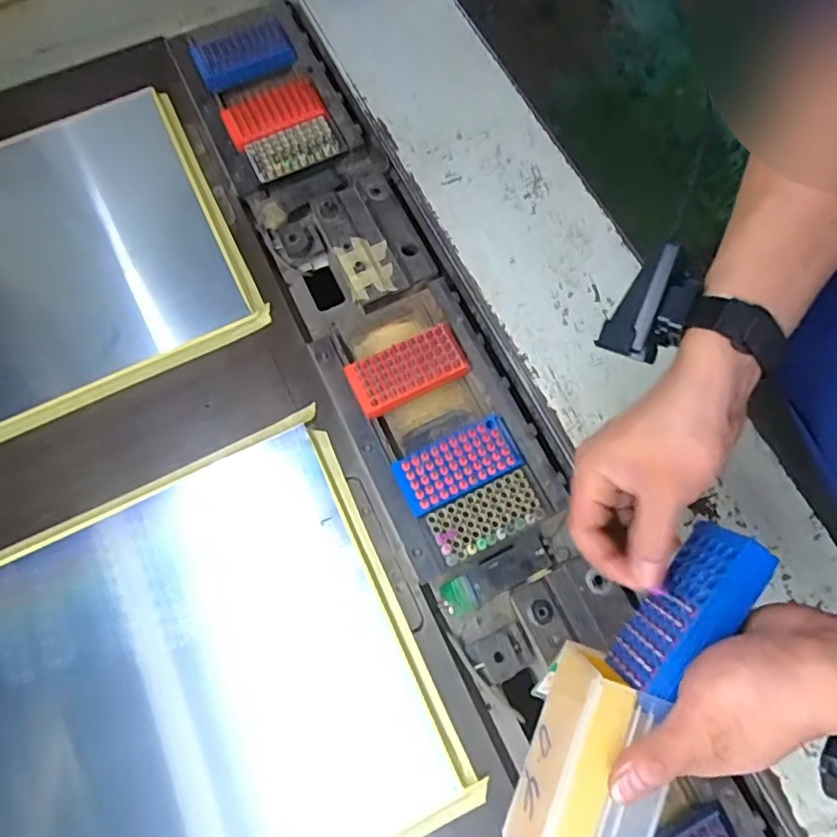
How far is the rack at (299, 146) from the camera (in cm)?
68.5
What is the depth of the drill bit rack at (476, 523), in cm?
55.1
